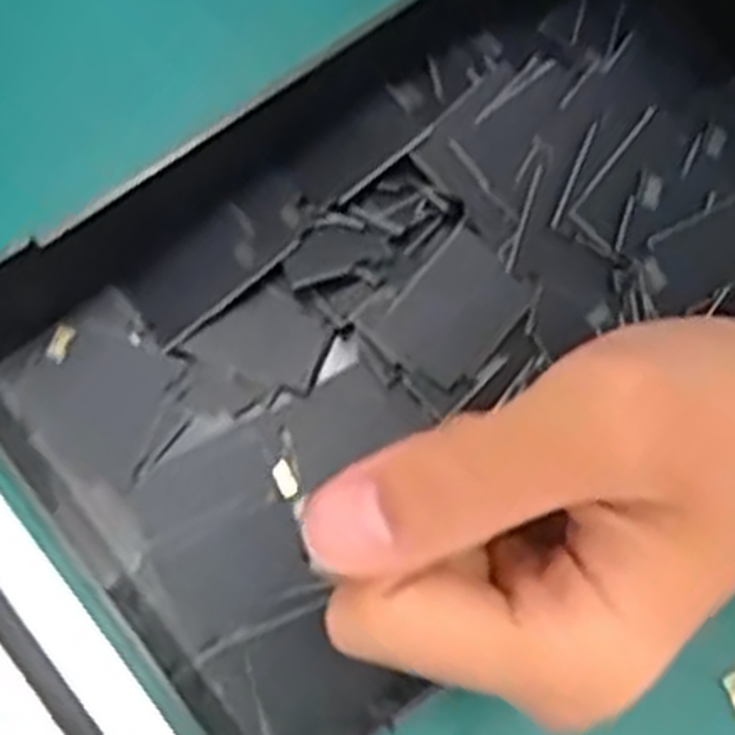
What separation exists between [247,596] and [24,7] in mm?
221

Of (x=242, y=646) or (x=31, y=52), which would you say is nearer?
(x=242, y=646)

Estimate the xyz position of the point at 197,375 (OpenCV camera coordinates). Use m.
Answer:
(-0.049, 0.003, 0.360)

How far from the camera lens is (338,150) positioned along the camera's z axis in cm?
36.6

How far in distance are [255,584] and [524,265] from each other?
4.70 inches

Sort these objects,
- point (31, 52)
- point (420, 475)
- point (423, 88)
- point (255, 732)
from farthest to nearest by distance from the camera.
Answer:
point (31, 52) > point (423, 88) > point (255, 732) > point (420, 475)

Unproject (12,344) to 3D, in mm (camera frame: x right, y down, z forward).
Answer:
(-104, -6, 368)

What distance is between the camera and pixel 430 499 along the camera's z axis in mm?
216

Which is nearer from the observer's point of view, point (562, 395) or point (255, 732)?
point (562, 395)

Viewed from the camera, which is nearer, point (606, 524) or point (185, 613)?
point (606, 524)

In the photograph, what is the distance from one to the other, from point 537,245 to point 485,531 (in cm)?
14.8

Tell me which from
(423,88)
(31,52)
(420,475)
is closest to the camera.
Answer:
(420,475)

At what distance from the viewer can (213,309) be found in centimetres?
35.7

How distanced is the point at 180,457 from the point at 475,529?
6.22 inches

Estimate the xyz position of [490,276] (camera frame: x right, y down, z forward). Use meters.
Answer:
(0.036, -0.026, 0.348)

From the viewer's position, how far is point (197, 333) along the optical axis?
0.359 m

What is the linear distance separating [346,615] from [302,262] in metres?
0.151

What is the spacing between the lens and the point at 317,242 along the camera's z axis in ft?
1.169

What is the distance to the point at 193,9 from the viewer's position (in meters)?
0.454

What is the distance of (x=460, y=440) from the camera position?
0.216m

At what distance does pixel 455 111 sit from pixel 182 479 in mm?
134

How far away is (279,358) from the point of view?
36.0cm

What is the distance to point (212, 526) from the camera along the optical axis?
347 mm
